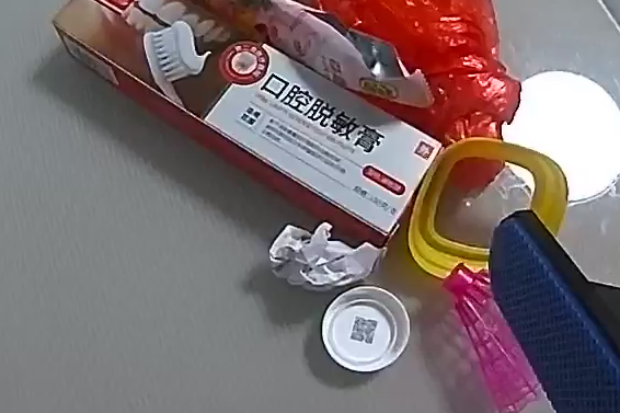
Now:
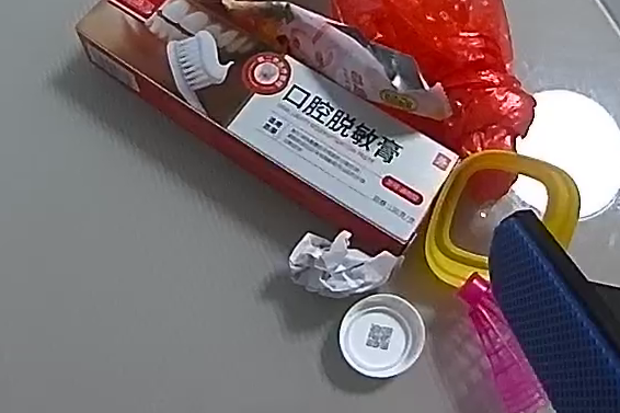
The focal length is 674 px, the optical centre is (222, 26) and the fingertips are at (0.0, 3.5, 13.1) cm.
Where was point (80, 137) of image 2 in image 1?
[60, 131]
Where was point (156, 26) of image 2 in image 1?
[132, 18]
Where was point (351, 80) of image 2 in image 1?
[329, 68]
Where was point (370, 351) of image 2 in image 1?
[354, 344]
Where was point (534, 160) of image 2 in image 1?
[520, 147]
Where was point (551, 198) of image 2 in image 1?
[538, 185]
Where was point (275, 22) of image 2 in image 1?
[253, 10]
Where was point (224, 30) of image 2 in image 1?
[201, 19]
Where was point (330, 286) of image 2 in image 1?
[311, 279]
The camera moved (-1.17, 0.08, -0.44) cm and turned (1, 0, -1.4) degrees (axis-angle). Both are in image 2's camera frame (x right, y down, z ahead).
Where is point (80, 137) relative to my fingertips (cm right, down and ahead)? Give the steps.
In image 1: (60, 131)
Lens distortion: small
Corrected for the turn = (60, 131) rotated by (-1, 0, 1.4) degrees = (57, 139)
Disparity in x = 57 − 80 = -23 px
Pixels from centre = 57 − 222 = -165 px
Depth = (focal length × move right − pixels from centre × move ahead) ÷ disparity = (674 × (-1.17) − (-165) × (-0.44)) ÷ (-23) = (-788.58 − 72.6) ÷ (-23) = -861.18 ÷ (-23) = 37.4 cm
Right of the camera ≈ -8.1 cm
Down from the camera ≈ 6.3 cm
Offset = (right, down, depth) − fingertips = (-8.1, 6.3, 37.4) − (0.0, 3.5, 13.1) = (-8.1, 2.8, 24.3) cm
Is that point where the fingertips would close? no
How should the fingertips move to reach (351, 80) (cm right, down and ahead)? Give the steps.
In image 1: (329, 68)
Lens distortion: small
Corrected for the turn = (329, 68) rotated by (-1, 0, 1.4) degrees = (328, 82)
Disparity in x = 328 − 351 = -23 px
Pixels from centre = 328 − 222 = 106 px
Depth = (focal length × move right − pixels from centre × move ahead) ÷ disparity = (674 × (-1.17) − 106 × (-0.44)) ÷ (-23) = (-788.58 − (-46.64)) ÷ (-23) = -741.94 ÷ (-23) = 32.3 cm
Right of the camera = (x − centre x) × depth ÷ focal length = (351 − 222) × 32.3 ÷ 674 = 6.2 cm
Down from the camera = (y − centre y) × depth ÷ focal length = (80 − 26) × 32.3 ÷ 674 = 2.6 cm
Offset = (right, down, depth) − fingertips = (6.2, 2.6, 32.3) − (0.0, 3.5, 13.1) = (6.2, -0.9, 19.2) cm
Is that point where the fingertips would close? no
